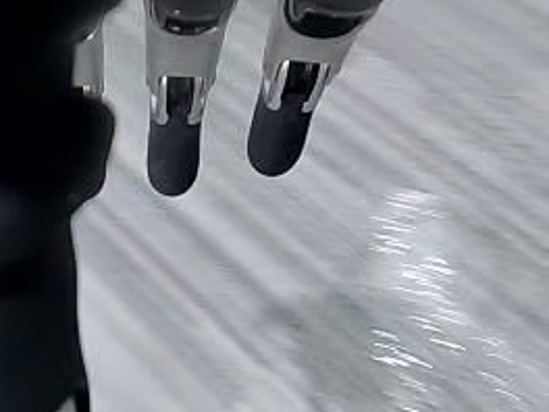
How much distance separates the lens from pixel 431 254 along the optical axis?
629 mm

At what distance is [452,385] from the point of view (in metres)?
0.586

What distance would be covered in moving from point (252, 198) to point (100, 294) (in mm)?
196

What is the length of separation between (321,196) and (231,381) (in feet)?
0.673

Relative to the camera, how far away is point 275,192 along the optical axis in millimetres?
680

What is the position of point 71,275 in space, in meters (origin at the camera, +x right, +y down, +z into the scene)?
(-0.021, 0.007, 0.063)

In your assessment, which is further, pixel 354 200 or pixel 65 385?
pixel 354 200

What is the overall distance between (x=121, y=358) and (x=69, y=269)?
0.621m

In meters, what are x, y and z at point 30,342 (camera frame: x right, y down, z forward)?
(-0.024, 0.013, 0.058)

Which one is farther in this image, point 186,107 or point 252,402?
point 252,402

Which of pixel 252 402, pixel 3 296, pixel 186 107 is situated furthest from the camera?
pixel 252 402

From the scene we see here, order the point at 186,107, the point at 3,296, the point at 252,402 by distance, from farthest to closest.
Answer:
the point at 252,402 > the point at 186,107 > the point at 3,296

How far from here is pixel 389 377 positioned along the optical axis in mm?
594

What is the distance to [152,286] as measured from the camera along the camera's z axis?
66.8 centimetres

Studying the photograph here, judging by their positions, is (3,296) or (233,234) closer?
(3,296)

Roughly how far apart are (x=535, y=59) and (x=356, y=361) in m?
0.326

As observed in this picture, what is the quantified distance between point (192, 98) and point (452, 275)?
510 millimetres

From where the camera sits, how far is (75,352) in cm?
6.6

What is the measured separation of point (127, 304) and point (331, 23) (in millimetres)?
589

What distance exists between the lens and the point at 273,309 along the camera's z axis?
631 millimetres

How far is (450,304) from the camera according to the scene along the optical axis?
0.611 meters

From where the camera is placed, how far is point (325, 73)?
0.477ft

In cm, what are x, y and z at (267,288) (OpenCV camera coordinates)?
(-0.9, 8.1, 64.0)
